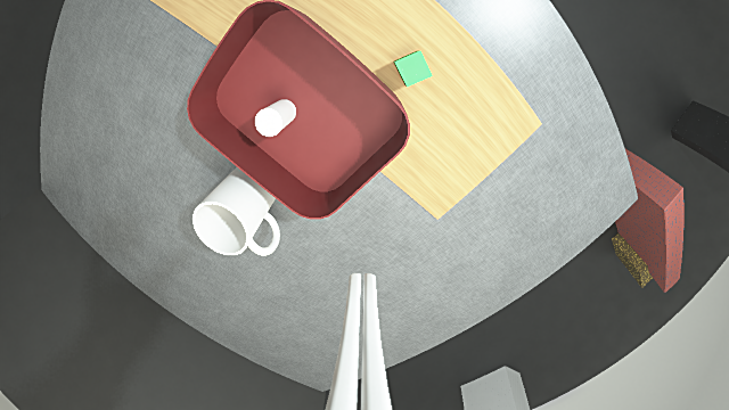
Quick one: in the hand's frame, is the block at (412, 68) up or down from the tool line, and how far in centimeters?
up by 6.0
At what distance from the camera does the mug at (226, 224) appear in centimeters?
33.9
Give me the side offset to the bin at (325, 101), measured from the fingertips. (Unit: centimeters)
left by 4.8
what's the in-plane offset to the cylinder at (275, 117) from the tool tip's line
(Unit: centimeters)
left by 9.3, up by 1.3
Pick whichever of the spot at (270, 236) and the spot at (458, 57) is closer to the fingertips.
spot at (458, 57)
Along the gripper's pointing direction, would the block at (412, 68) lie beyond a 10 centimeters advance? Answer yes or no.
Yes
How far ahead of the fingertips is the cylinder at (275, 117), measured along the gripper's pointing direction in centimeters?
20.5
